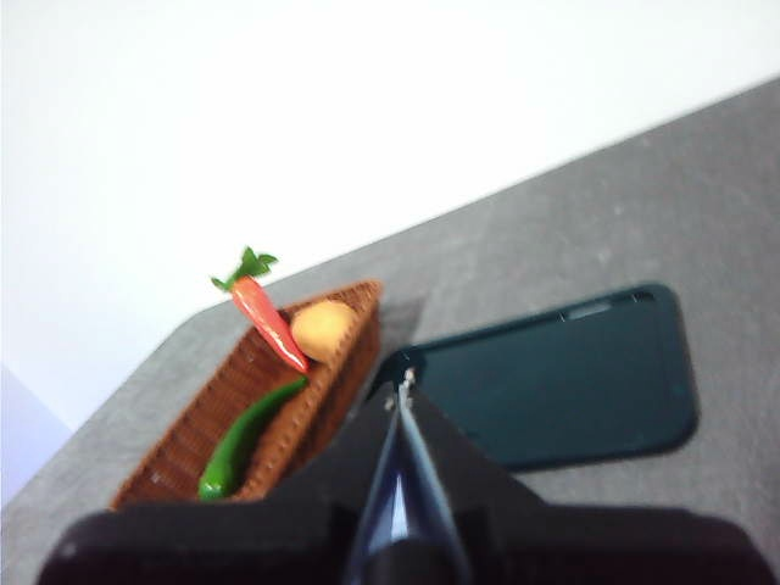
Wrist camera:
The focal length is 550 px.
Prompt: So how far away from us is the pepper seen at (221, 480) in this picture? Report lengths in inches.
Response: 18.4

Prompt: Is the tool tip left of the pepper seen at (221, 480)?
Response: no

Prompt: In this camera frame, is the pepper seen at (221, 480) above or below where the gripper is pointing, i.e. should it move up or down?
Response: down

